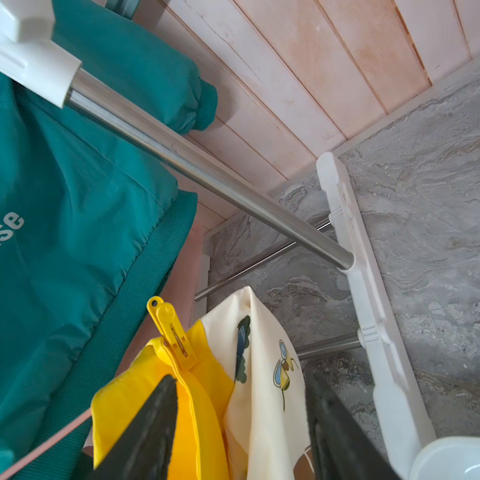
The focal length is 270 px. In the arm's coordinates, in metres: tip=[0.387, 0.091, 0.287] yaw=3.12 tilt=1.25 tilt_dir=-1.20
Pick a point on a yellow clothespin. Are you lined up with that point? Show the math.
Yellow clothespin: pixel (162, 312)
Spot straight below the gripper: (468, 420)
Error right in the image ≈ -0.093 m
Error up in the image ≈ 0.053 m
Image right, in the arm's axes = (cos(yaw), sin(yaw)) = (cos(3.12), sin(3.12)) = (-1.000, 0.022)
Image up, in the arm's axes = (-sin(yaw), cos(yaw)) = (-0.022, -1.000)
Move = error right × image right + error up × image up = -0.093 × (-1.000, 0.022) + 0.053 × (-0.022, -1.000) = (0.092, -0.055) m
Target = tip + move = (0.387, 0.091) + (0.092, -0.055) = (0.479, 0.036) m
Distance to move = √(0.092² + (-0.055)²) = 0.107 m
Lined up (within 0.02 m)? 0.107 ≥ 0.02, so no
